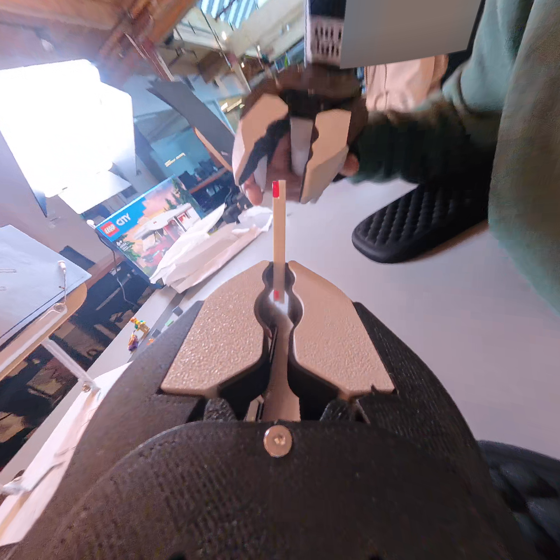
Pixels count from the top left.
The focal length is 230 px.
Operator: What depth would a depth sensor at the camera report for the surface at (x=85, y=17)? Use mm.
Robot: 3153
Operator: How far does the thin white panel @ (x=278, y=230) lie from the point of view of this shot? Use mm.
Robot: 124
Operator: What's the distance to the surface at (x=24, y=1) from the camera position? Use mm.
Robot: 2579
